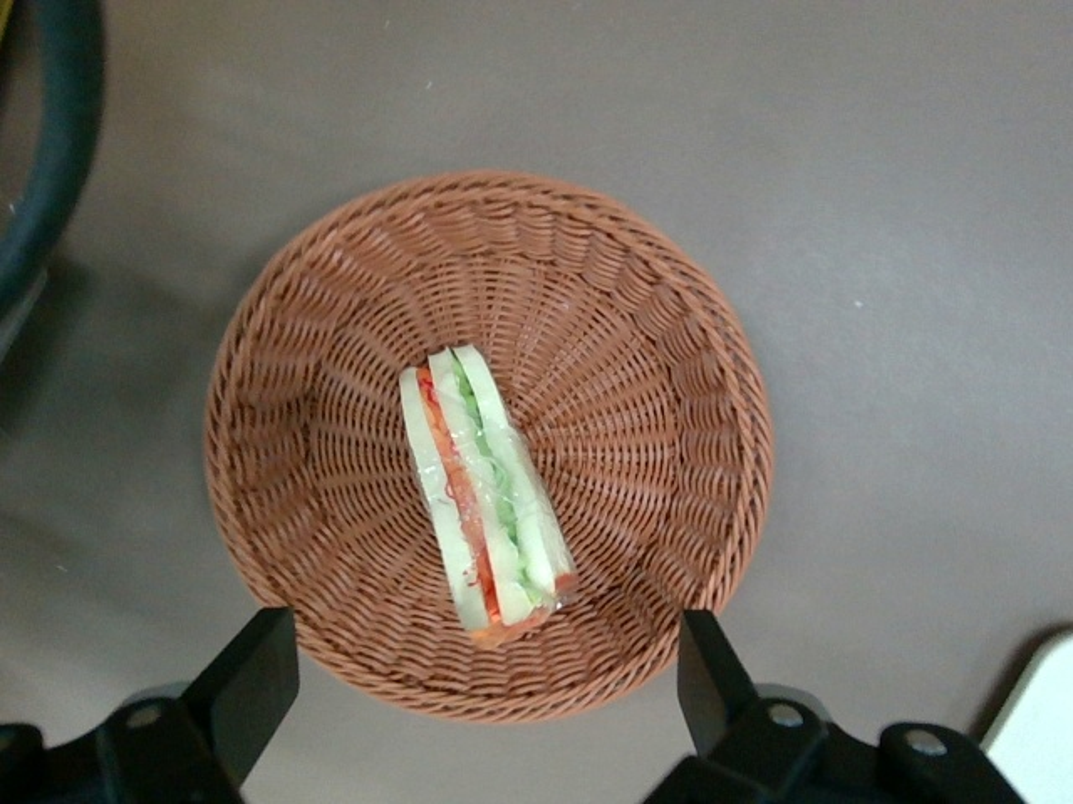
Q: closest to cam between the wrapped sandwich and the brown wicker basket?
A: the wrapped sandwich
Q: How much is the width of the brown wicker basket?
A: 28.8 cm
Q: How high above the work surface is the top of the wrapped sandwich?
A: 12.8 cm
